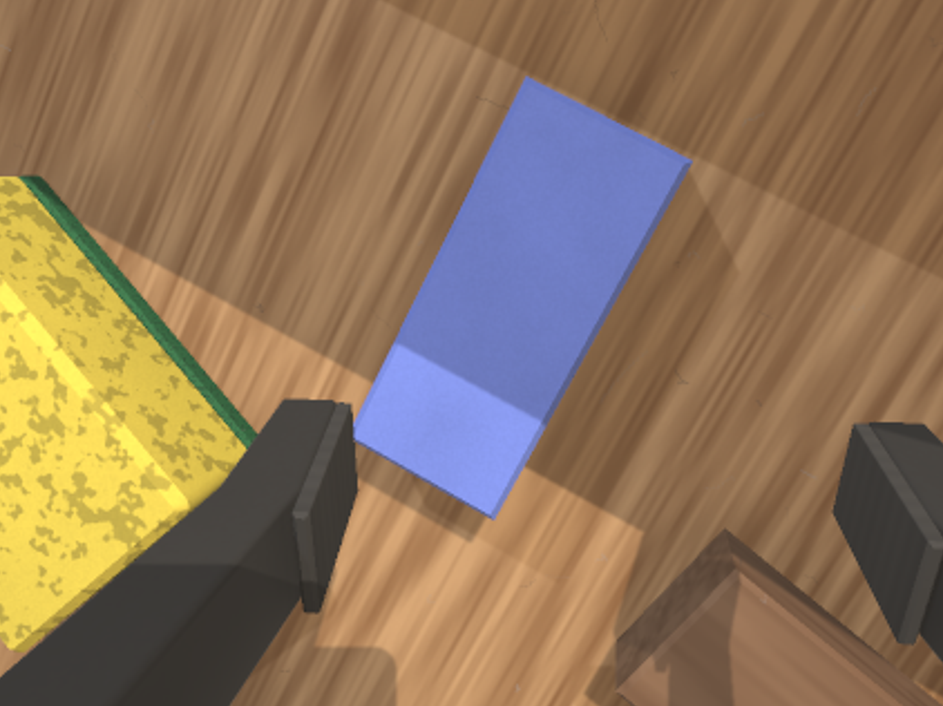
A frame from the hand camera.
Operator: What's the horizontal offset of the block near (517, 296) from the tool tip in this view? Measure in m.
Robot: 0.012 meters to the left
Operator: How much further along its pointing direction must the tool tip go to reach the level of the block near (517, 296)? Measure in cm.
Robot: 4.5 centimeters
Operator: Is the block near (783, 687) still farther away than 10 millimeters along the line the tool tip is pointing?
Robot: Yes
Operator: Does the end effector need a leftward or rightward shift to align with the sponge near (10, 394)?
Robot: Left
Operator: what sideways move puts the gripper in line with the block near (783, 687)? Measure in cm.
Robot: 4.1 centimeters to the right
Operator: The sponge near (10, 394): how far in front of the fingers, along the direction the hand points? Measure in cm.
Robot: 3.8 centimeters
